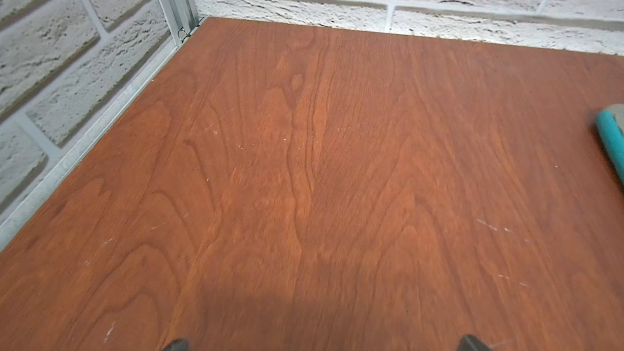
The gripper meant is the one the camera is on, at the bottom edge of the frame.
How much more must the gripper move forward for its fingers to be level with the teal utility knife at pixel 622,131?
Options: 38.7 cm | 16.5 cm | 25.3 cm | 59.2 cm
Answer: 16.5 cm
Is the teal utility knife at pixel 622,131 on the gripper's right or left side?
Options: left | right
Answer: right
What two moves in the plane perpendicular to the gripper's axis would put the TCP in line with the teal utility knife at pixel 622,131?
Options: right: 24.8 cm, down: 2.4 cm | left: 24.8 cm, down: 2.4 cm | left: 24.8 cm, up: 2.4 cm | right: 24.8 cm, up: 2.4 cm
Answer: right: 24.8 cm, up: 2.4 cm
